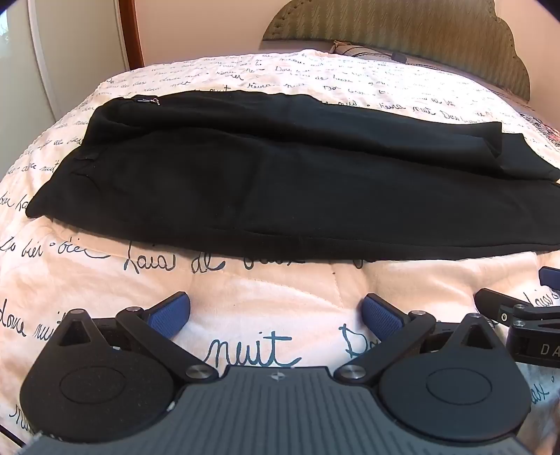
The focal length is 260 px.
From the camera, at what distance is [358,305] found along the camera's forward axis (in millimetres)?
142

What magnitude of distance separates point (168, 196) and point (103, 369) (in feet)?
0.55

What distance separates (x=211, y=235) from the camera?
172 millimetres

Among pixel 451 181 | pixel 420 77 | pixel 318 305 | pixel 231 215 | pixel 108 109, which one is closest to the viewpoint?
pixel 318 305

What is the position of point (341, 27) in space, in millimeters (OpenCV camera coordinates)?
(346, -1139, 1050)

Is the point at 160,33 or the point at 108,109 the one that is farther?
the point at 160,33

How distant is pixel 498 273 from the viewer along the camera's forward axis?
148mm

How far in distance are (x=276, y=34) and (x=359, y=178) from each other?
136.3 centimetres

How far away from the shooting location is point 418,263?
15.6 centimetres

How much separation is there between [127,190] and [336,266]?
186 millimetres

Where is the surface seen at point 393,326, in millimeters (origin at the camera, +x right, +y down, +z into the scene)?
(50, 39, 102)

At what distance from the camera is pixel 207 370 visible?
6.3cm

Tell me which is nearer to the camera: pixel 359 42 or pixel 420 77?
pixel 420 77

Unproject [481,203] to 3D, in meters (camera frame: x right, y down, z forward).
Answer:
(0.200, -0.033, 0.198)

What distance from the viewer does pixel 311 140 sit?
0.25 metres

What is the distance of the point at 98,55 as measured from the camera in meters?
0.79

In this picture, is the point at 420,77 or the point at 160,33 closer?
the point at 420,77

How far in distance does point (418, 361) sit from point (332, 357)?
0.226ft

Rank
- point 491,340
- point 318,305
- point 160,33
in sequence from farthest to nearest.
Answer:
point 160,33 > point 318,305 > point 491,340

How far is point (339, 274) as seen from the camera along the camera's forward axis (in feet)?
0.51

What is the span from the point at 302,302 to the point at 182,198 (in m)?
0.12

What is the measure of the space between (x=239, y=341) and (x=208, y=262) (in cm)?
5.6

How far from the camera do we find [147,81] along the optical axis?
45.7 cm
